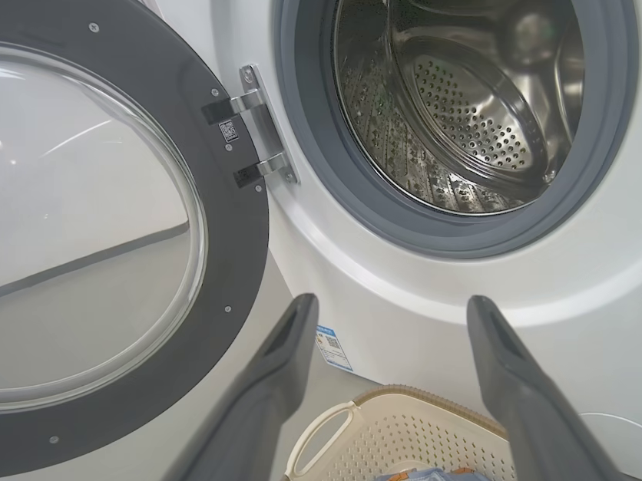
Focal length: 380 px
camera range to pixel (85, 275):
420 millimeters
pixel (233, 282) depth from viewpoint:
481 millimeters
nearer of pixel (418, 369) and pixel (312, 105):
pixel (312, 105)
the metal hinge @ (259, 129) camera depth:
447 millimeters
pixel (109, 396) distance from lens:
453 millimeters
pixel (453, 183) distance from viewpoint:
635 millimeters
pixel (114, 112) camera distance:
382 millimeters
